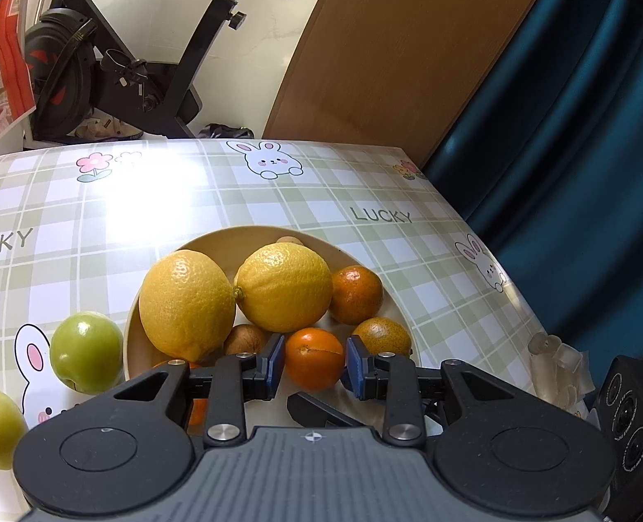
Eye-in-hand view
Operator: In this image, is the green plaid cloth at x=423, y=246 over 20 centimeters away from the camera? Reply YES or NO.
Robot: YES
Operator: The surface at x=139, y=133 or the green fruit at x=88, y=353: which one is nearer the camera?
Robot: Looks like the green fruit at x=88, y=353.
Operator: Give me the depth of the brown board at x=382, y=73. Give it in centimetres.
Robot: I'd estimate 43 centimeters.
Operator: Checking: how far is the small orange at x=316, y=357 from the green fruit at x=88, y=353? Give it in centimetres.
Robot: I get 11 centimeters.
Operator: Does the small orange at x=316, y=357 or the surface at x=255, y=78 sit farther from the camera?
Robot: The surface at x=255, y=78 is further away.
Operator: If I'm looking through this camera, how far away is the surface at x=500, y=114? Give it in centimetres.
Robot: The depth is 42 centimeters.
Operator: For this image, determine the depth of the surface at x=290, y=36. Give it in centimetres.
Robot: Close to 83 centimeters.
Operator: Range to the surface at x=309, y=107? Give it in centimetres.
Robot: Roughly 49 centimeters from the viewpoint.
